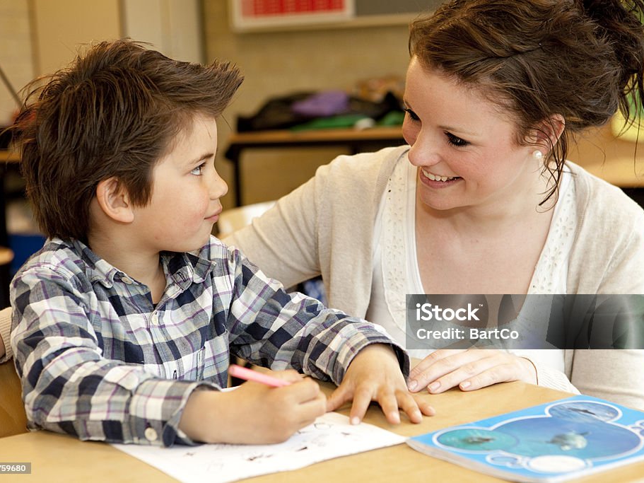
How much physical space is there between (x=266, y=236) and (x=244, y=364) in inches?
44.3

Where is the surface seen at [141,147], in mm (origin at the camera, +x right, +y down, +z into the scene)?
(-205, -107, 994)

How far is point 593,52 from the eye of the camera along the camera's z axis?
1.24 meters

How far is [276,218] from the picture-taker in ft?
4.79

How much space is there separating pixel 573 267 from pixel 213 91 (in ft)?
2.04

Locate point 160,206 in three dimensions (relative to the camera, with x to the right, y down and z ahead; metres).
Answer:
(-0.19, -0.04, 1.01)

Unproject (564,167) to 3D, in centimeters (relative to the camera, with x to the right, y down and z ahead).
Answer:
(39, -12, 140)

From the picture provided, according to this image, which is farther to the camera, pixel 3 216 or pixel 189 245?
pixel 3 216

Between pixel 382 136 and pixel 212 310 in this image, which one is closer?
pixel 212 310

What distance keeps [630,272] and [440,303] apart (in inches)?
11.6

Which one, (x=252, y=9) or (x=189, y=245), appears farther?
(x=252, y=9)

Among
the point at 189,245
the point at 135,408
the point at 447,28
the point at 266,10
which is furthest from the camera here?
the point at 266,10

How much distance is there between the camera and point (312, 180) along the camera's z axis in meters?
1.46

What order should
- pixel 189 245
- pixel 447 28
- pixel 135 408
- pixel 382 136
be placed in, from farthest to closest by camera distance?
1. pixel 382 136
2. pixel 447 28
3. pixel 189 245
4. pixel 135 408

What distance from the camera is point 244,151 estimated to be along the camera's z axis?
17.1ft

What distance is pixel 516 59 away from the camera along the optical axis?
4.00 feet

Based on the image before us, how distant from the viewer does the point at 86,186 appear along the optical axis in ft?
3.28

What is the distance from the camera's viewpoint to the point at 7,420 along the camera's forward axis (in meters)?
0.98

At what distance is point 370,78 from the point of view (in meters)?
4.89

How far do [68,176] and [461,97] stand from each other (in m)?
0.54

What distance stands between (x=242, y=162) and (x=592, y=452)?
15.3ft

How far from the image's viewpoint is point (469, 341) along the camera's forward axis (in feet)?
4.45

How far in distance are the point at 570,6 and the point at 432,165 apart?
30cm
